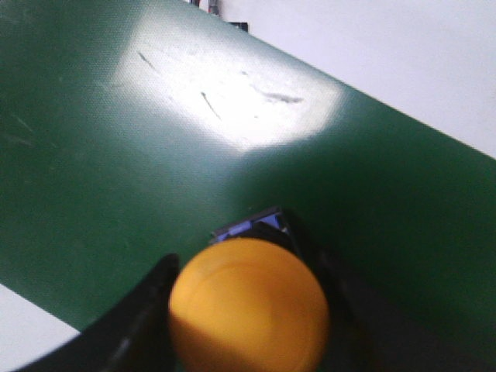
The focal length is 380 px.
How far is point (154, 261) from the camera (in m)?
0.166
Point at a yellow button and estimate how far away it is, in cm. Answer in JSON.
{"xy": [249, 311], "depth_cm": 7.6}
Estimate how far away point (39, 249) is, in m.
0.171
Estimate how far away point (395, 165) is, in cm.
15.6
